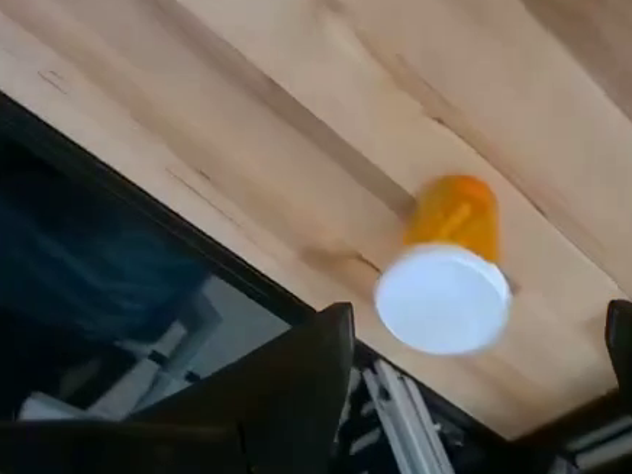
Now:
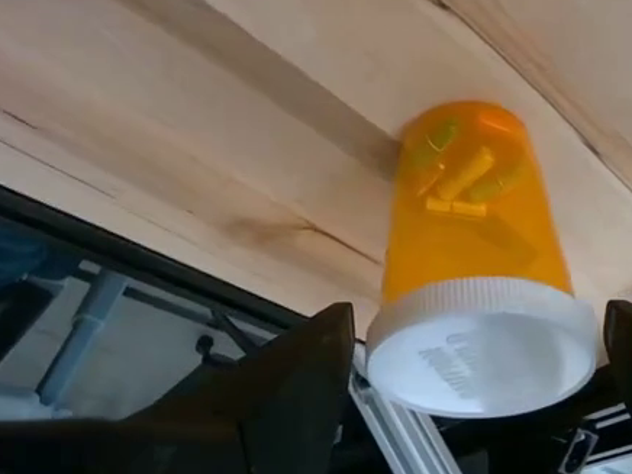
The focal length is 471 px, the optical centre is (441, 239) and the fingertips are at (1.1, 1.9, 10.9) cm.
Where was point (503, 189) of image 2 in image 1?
[474, 229]
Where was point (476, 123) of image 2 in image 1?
[459, 188]
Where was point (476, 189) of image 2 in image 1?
[459, 230]
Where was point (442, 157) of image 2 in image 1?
[440, 208]
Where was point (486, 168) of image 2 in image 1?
[465, 216]
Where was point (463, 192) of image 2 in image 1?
[452, 232]
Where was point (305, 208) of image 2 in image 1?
[355, 242]
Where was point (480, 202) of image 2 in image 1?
[461, 238]
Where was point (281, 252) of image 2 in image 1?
[338, 276]
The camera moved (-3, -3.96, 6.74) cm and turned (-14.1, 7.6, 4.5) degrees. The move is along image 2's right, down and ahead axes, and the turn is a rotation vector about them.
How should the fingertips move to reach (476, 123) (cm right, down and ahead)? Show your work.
Same point in image 1: (459, 188)
Lens distortion: small
With the camera's turn undone = (459, 188) rotated by (14.1, -7.6, -4.5) degrees = (386, 66)
Shift in x = 386 - 476 = -90 px
Pixels from centre = 386 - 441 = -55 px
Depth = (focal length · move right - pixels from centre · move ahead) / shift = (471 · (-3) - (-55) · 6.74) / (-90) = (-1413 - (-370.7)) / (-90) = -1042.3 / (-90) = 11.6 cm
Right of the camera = (x - centre x) · depth / focal length = (476 - 441) · 11.6 / 471 = 0.9 cm
Down from the camera = (y - centre y) · depth / focal length = (123 - 239) · 11.6 / 471 = -2.9 cm
Offset = (right, down, depth) - fingertips = (0.9, -2.9, 11.6) - (1.1, 1.9, 10.9) = (-0.2, -4.8, 0.7) cm
If I closed now, would that point be between the fingertips? no
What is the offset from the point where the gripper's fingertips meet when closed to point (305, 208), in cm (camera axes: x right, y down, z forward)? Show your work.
Same point in image 1: (355, 242)
Lens distortion: small
With the camera's turn undone = (355, 242) rotated by (14.1, -7.6, -4.5) degrees = (281, 132)
Shift in y = 132 - 208 = -76 px
Pixels from centre = 132 - 239 = -107 px
Depth = (focal length · move down - pixels from centre · move ahead) / shift = (471 · (-3.96) - (-107) · 6.74) / (-76) = (-1865.16 - (-721.18)) / (-76) = -1143.98 / (-76) = 15.1 cm
Right of the camera = (x - centre x) · depth / focal length = (305 - 441) · 15.1 / 471 = -4.4 cm
Down from the camera = (y - centre y) · depth / focal length = (208 - 239) · 15.1 / 471 = -1.0 cm
Offset = (right, down, depth) - fingertips = (-4.4, -1.0, 15.1) - (1.1, 1.9, 10.9) = (-5.5, -2.9, 4.2) cm
If I closed now, would that point be between the fingertips? no
